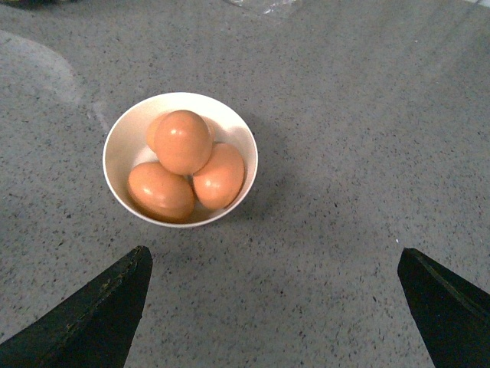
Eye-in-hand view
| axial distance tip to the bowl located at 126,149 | 6 in |
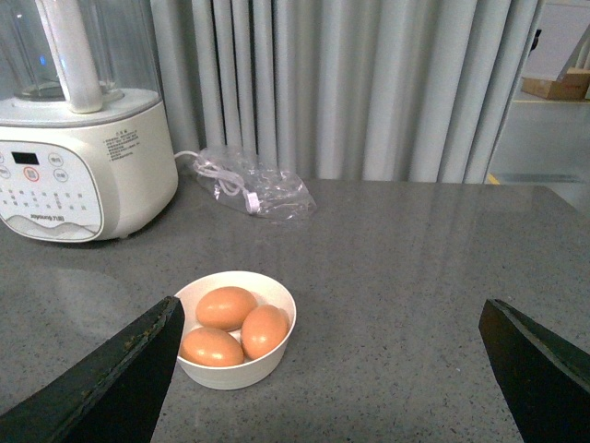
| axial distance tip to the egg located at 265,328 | 6 in |
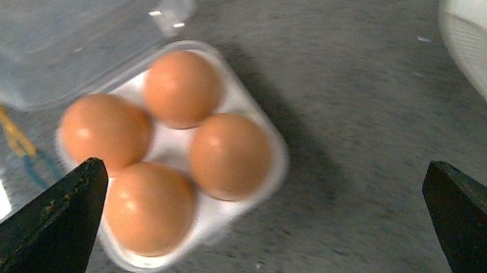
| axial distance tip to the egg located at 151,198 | 2 in |
